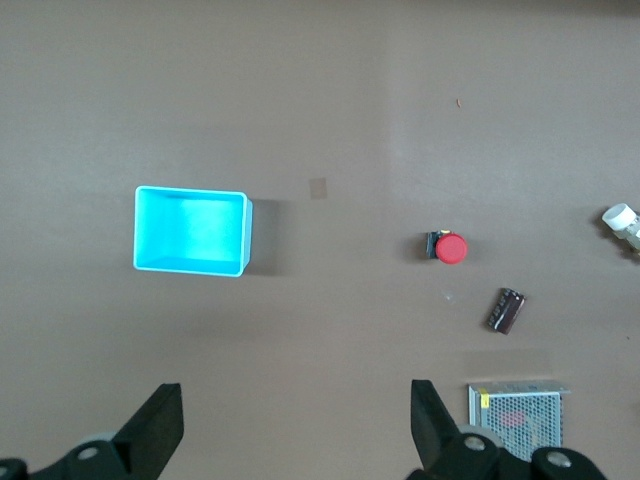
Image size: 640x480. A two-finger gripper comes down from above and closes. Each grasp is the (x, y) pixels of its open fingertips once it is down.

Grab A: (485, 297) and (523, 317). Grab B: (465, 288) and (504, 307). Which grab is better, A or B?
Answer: A

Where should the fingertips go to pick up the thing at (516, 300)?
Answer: [[490, 334], [521, 287]]

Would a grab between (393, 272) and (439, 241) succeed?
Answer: No

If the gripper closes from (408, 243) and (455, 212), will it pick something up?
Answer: No

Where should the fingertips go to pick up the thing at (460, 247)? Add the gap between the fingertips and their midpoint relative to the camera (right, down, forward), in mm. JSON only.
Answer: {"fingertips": [[438, 268], [451, 225]], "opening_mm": 59, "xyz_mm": [159, 3, 507]}

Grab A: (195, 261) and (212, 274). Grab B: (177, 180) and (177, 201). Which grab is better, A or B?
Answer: B

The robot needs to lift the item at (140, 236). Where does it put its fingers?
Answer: [[195, 277], [196, 257]]

